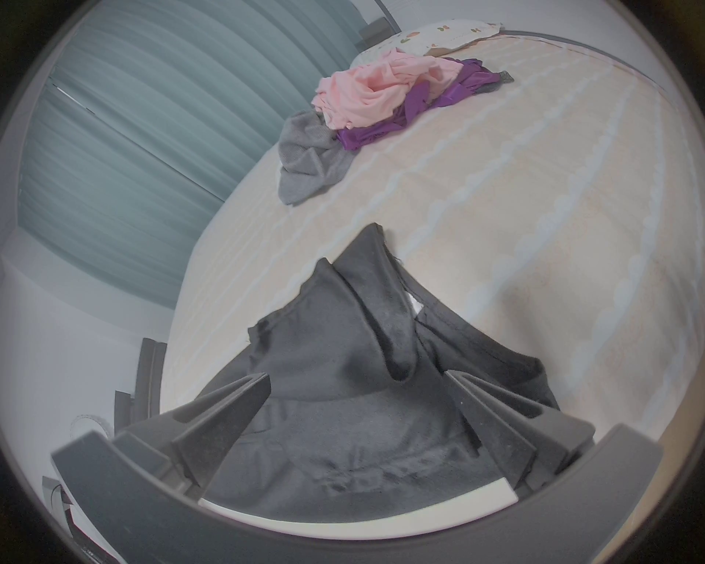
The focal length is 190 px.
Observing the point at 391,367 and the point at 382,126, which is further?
the point at 382,126

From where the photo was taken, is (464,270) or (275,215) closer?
(464,270)

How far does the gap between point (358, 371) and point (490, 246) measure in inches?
5.44

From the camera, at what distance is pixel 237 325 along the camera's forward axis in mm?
284

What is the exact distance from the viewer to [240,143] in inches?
37.95

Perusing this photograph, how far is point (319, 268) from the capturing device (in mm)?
203

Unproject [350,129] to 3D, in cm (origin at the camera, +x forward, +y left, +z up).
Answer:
(24.4, 0.3, 23.4)

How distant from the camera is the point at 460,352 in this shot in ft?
0.360

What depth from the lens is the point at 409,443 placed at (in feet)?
0.314

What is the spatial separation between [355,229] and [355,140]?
0.186 metres

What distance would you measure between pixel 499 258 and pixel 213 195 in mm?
1660

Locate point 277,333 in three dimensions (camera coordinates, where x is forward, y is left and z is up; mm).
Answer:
(214, 89, -61)

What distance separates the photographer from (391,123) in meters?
0.245

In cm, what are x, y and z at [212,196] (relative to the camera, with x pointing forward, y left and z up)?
(115.2, 103.8, 63.8)

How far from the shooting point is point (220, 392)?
0.061 m

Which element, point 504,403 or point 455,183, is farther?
point 455,183

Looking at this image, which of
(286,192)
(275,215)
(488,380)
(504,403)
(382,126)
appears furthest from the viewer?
(275,215)

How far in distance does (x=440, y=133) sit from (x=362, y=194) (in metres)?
0.135

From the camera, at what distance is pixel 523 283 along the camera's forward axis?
10.1 centimetres

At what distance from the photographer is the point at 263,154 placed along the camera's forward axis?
1.069m

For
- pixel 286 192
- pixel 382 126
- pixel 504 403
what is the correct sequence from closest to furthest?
1. pixel 504 403
2. pixel 382 126
3. pixel 286 192

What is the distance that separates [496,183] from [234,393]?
234mm

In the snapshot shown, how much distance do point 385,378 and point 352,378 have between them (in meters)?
0.027
